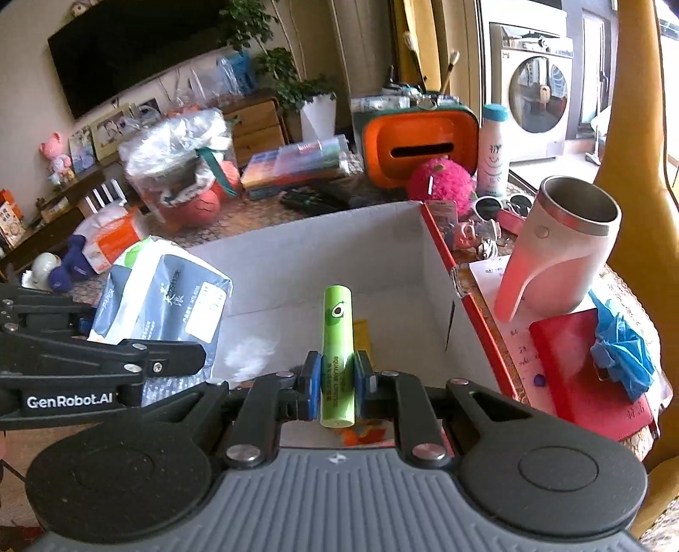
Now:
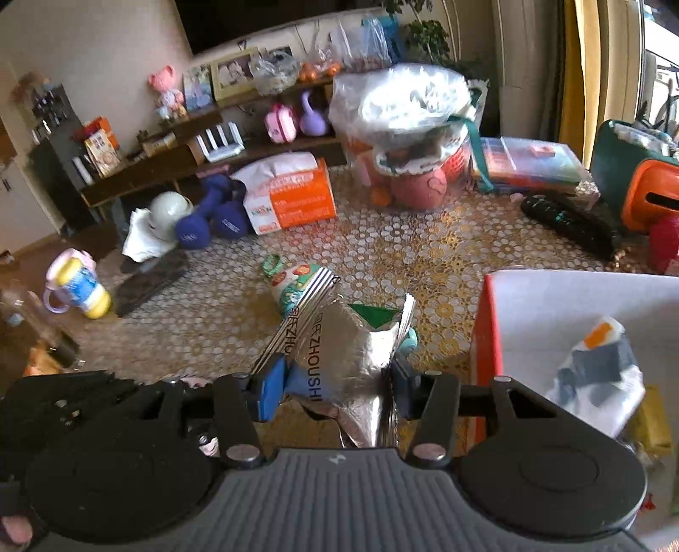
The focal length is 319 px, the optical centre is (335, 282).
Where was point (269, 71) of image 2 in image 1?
[135, 127]
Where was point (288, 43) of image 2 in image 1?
[153, 95]
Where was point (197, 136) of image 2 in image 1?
[86, 197]
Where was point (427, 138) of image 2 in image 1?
[189, 170]
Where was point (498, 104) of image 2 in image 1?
[348, 112]
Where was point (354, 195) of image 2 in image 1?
[160, 229]
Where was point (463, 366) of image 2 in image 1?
hidden
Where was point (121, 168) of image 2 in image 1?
[26, 237]
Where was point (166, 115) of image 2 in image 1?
[58, 180]
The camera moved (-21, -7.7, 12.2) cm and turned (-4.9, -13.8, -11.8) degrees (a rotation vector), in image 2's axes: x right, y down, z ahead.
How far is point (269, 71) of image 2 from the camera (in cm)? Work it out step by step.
Same point in image 1: (135, 127)
Lens distortion: too large to triangulate
Estimated depth ≈ 126.5 cm
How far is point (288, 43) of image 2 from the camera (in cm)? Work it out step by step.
Same point in image 1: (153, 95)
Lens distortion: too large to triangulate
Estimated depth ≈ 142.7 cm
